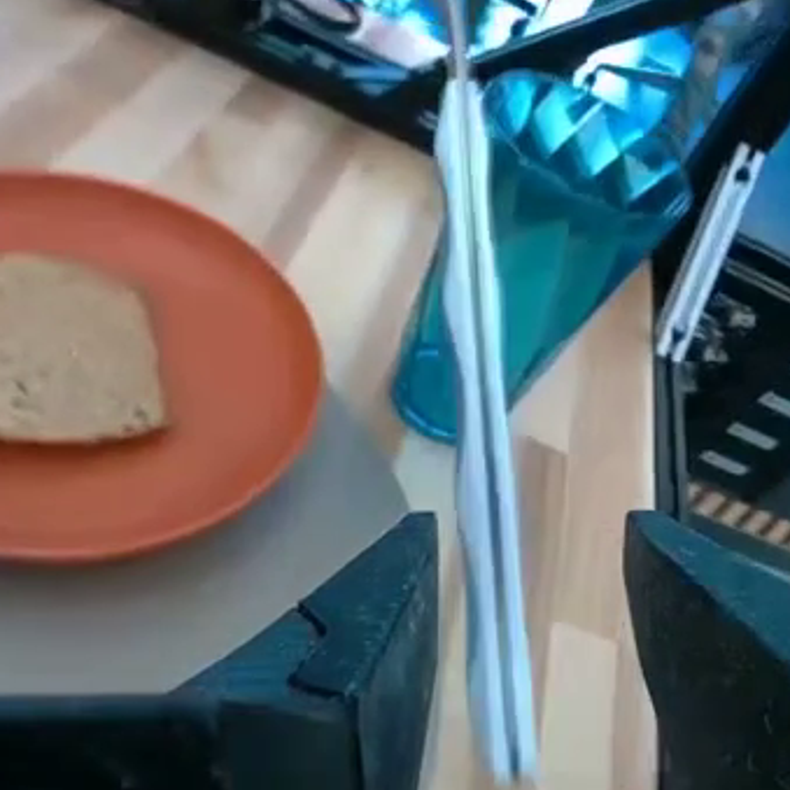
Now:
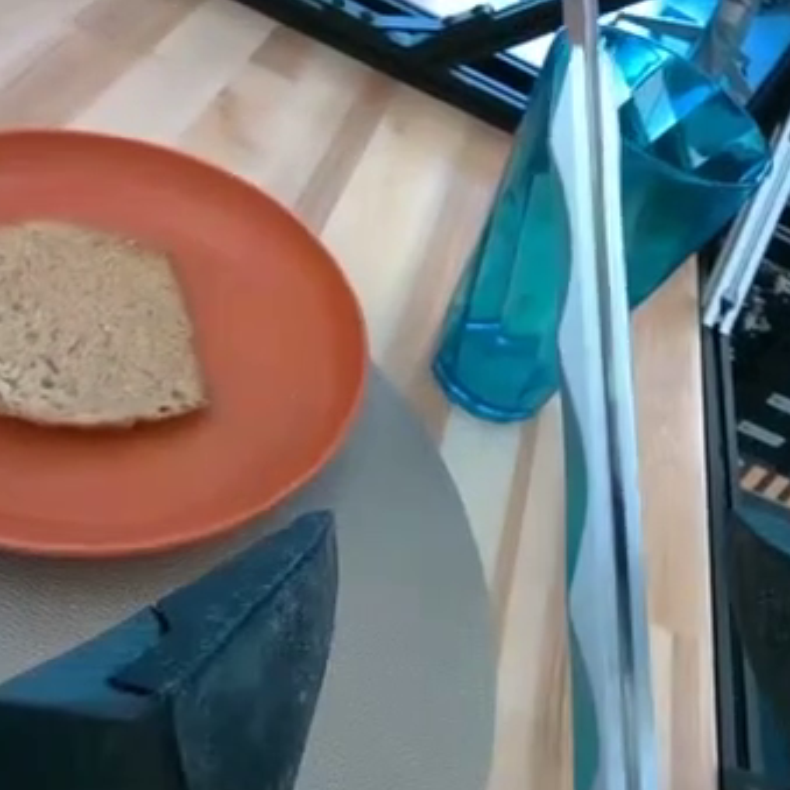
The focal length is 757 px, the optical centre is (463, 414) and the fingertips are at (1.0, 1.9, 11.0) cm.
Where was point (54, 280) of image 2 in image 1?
[28, 310]
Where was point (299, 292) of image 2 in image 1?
[258, 320]
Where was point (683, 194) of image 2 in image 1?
[608, 225]
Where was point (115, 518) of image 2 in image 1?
[80, 527]
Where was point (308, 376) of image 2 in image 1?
[265, 397]
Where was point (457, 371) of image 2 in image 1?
[413, 397]
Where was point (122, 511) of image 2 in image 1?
[87, 520]
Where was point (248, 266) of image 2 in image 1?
[211, 297]
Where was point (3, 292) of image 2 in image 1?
out of view
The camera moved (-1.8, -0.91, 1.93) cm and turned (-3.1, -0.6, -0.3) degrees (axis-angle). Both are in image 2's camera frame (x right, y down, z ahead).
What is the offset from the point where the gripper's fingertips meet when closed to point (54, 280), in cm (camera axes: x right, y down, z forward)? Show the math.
Match in image 1: (28, 310)
Lens distortion: small
Without the rotation = (28, 310) rotated by (3.1, 0.6, 0.3) degrees = (35, 266)
Parallax in x = 35 - 54 = -19 px
Pixels from centre = 35 - 463 = -428 px
Depth = (focal length × move right - pixels from centre × move ahead) / parallax = (757 × (-1.8) - (-428) × 1.93) / (-19) = (-1362.6 - (-826.04)) / (-19) = -536.56 / (-19) = 28.2 cm
Right of the camera = (x - centre x) × depth / focal length = (54 - 463) × 28.2 / 757 = -15.2 cm
Down from the camera = (y - centre y) × depth / focal length = (280 - 414) × 28.2 / 757 = -5.0 cm
From the fingertips = (right, down, depth) - fingertips = (-15.2, -5.0, 28.2) - (1.0, 1.9, 11.0) = (-16.2, -6.9, 17.2) cm
Between the fingers? no
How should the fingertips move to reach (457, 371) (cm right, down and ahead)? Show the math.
Match in image 1: (413, 397)
Lens distortion: small
Without the rotation = (413, 397) rotated by (3.1, 0.6, 0.3) degrees = (421, 356)
Parallax in x = 421 - 457 = -36 px
Pixels from centre = 421 - 463 = -42 px
Depth = (focal length × move right - pixels from centre × move ahead) / parallax = (757 × (-1.8) - (-42) × 1.93) / (-36) = (-1362.6 - (-81.06)) / (-36) = -1281.54 / (-36) = 35.6 cm
Right of the camera = (x - centre x) × depth / focal length = (457 - 463) × 35.6 / 757 = -0.3 cm
Down from the camera = (y - centre y) × depth / focal length = (371 - 414) × 35.6 / 757 = -2.0 cm
From the fingertips = (right, down, depth) - fingertips = (-0.3, -2.0, 35.6) - (1.0, 1.9, 11.0) = (-1.3, -3.9, 24.6) cm
Between the fingers? no
